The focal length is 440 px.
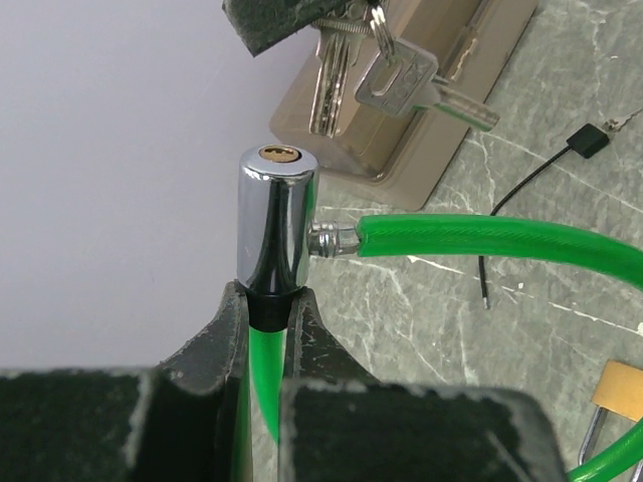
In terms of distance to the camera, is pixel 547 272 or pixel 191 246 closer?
pixel 547 272

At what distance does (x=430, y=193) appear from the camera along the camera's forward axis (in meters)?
0.680

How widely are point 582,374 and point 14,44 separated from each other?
774 mm

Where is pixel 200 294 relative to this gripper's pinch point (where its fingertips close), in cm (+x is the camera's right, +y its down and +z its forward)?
(-20.7, 7.9, 63.0)

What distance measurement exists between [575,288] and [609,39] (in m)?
0.357

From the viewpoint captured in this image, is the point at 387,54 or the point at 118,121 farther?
the point at 118,121

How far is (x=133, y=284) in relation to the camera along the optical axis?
27.70 inches

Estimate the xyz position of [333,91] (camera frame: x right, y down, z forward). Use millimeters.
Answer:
(3, -36, 106)

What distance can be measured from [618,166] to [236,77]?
1.835 feet

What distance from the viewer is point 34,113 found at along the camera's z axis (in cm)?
57.0

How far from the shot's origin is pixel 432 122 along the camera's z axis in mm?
620

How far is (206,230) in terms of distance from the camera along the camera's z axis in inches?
29.82

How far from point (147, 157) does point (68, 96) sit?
134mm

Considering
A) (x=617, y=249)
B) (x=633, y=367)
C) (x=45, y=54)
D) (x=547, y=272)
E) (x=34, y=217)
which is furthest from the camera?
(x=34, y=217)

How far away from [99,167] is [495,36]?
24.52 inches

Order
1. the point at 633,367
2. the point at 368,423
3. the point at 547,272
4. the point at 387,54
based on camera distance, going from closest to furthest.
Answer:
the point at 368,423 < the point at 387,54 < the point at 633,367 < the point at 547,272

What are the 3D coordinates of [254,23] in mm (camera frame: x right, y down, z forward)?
(-15, -47, 93)

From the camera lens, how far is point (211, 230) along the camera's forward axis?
76.2cm

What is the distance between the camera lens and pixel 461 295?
57.3 cm

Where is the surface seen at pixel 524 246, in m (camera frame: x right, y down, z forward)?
(0.063, 0.002, 0.138)

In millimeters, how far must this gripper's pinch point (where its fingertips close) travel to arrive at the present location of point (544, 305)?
443

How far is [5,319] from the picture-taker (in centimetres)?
60.5

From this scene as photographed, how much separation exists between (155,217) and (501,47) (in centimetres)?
60.5

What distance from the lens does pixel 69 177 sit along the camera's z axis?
0.614 metres

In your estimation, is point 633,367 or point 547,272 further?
point 547,272

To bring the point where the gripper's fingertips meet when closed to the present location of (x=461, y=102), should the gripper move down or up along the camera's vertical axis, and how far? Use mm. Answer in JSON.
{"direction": "up", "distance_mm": 57}

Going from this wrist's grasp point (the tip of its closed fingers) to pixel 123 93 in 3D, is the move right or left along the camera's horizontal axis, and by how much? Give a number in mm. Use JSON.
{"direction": "left", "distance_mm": 281}
